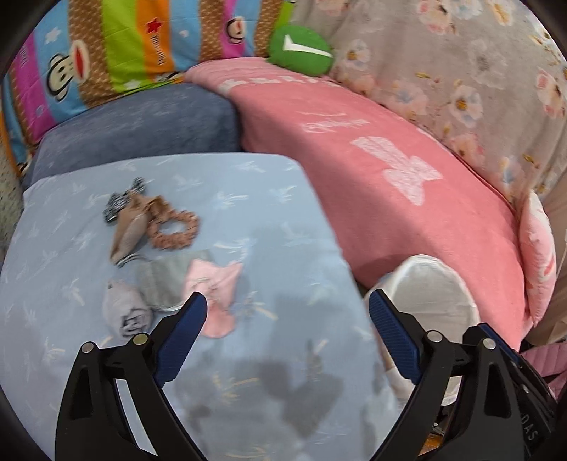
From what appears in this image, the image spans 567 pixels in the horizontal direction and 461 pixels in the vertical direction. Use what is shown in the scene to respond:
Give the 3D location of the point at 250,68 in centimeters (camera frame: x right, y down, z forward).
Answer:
(-16.8, -71.4, 74.6)

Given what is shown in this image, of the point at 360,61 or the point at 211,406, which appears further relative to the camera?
the point at 360,61

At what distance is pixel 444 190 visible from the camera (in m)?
0.46

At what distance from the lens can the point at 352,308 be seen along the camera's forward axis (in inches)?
10.41

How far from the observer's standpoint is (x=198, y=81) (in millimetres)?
680

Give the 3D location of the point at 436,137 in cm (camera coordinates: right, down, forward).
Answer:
(67.2, -42.7, 75.4)

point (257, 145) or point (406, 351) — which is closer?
point (406, 351)

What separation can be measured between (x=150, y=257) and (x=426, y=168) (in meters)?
0.67

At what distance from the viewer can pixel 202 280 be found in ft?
0.75

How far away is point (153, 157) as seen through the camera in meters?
0.36

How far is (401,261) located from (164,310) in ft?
1.36

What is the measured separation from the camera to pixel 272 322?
0.23 metres

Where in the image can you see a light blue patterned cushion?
(248, 199)

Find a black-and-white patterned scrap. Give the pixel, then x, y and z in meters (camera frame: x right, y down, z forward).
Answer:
(117,206), at (-0.248, -0.037, 0.244)

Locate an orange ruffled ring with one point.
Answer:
(177, 231)

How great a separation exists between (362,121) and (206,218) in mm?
568

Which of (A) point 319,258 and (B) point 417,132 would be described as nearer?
(A) point 319,258

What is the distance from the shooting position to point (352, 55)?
0.78m

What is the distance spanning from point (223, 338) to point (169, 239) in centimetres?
14.0

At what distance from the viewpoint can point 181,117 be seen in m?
0.53
